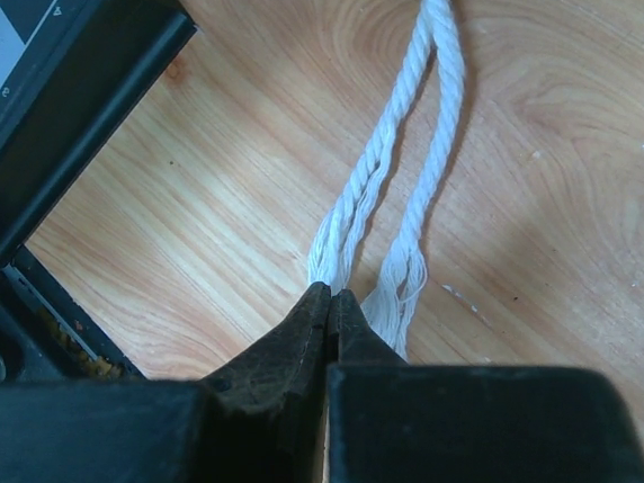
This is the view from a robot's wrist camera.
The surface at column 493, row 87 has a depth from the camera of 0.131 m.
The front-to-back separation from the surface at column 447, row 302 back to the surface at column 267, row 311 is 0.030 m.
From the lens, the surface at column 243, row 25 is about 0.163 m away.
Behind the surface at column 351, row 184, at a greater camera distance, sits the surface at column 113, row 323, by 0.063 m.
